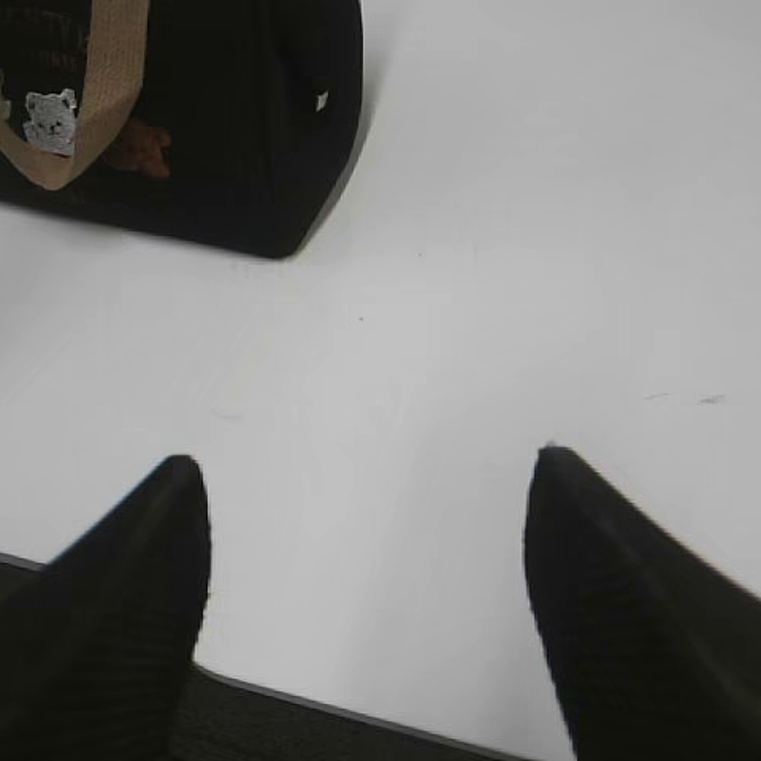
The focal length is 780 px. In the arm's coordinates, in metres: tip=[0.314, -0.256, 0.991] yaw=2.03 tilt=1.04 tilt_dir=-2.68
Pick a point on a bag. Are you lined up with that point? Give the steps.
Bag: at (187, 111)
Spot straight below the gripper: (369, 751)
Offset right in the picture ≈ -0.087 m
Offset up in the picture ≈ 0.275 m
Picture right, in the arm's axes = (cos(yaw), sin(yaw)) = (cos(2.03), sin(2.03)) = (-0.443, 0.896)
Picture up, in the arm's axes = (-sin(yaw), cos(yaw)) = (-0.896, -0.443)
Move = offset right * picture right + offset up * picture up = -0.087 * (-0.443, 0.896) + 0.275 * (-0.896, -0.443) = (-0.208, -0.200) m
New position = tip + move = (0.314, -0.256) + (-0.208, -0.200) = (0.106, -0.456) m
Length of the move = sqrt((-0.208)^2 + (-0.200)^2) = 0.289 m
Lined up (within 0.02 m)? 0.289 >= 0.02, so no
